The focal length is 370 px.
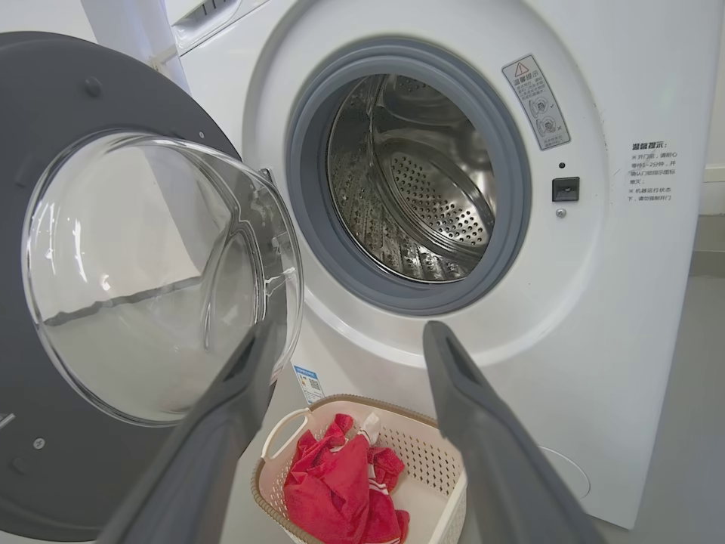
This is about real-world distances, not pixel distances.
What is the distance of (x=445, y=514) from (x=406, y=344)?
8.36 inches

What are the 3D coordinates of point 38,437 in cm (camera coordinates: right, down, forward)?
(-20.2, 10.4, 21.2)

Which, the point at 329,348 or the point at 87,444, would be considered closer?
the point at 87,444

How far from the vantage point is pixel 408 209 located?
30.46 inches

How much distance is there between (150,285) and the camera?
11.44 inches

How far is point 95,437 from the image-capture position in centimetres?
24.7

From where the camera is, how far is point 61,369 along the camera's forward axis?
0.230 metres

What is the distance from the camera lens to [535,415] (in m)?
0.444

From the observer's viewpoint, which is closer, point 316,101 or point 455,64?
point 455,64

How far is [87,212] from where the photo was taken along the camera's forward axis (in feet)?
0.826

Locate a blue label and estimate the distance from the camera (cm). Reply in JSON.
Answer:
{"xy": [307, 381], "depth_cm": 71.3}

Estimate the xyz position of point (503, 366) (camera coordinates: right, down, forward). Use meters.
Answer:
(0.161, 0.108, 0.440)

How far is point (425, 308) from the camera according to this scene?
492 mm

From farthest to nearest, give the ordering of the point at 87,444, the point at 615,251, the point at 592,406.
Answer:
1. the point at 592,406
2. the point at 615,251
3. the point at 87,444

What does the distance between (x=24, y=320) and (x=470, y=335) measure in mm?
431

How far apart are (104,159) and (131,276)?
9.1cm

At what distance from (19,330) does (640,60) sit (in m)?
0.444

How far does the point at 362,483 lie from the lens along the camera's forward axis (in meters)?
0.476
